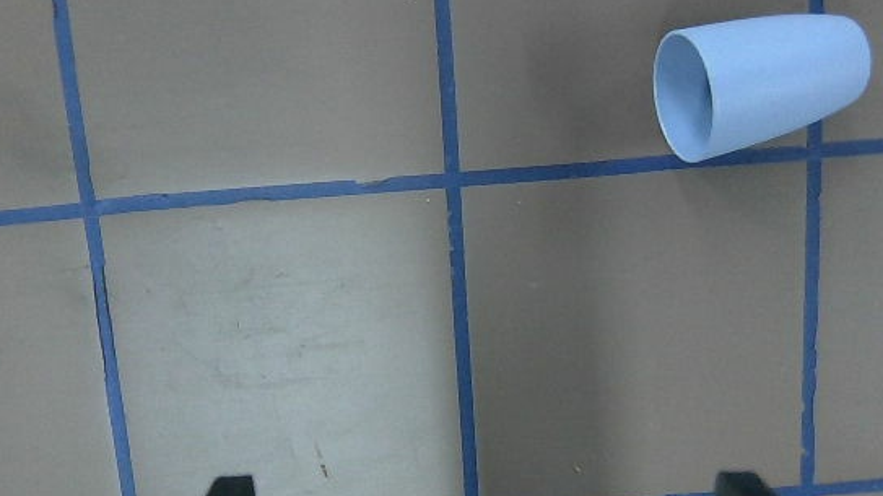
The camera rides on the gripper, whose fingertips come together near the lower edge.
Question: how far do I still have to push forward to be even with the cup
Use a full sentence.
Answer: Depth-wise, along the approach, the cup lies in front of the fingers by 0.298 meters.

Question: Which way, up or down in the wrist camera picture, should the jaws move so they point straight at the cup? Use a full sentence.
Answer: As shown by the wrist cam, the gripper reaches the cup in aim by moving up.

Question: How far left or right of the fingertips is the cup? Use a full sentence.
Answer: Measured left/right from the fingertips, the cup sits 0.160 meters to the right.

